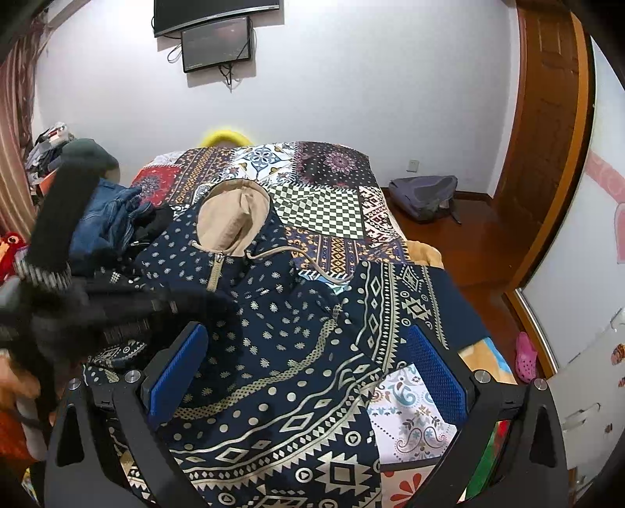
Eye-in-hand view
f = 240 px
Question: The spot at pixel (250, 112) — depth? A rough figure will do. Say it as you would aloud.
Answer: One hundred twenty centimetres.

Question: How far away does the spot at pixel (383, 418) sit from the point where this was shot? A rough figure will do. Say it as you would aloud.
Answer: Fifteen centimetres.

Question: what depth is the spot at pixel (271, 256) at
A rough figure will do. Say it as you would aloud.
Answer: Thirty-six centimetres.

Question: What's the distance to the spot at pixel (225, 333) from the camera position? A rough figure will do. Say it as you would aloud.
Answer: Twenty-eight centimetres.

Question: How far back from the lens is the spot at pixel (359, 137)? A rough figure will do. Say it as you would aloud.
Answer: One hundred thirty-six centimetres.

Question: Where along the depth axis is the spot at pixel (171, 89), counting from the camera? A rough figure will do. Say it as you would aloud.
Answer: One hundred one centimetres.

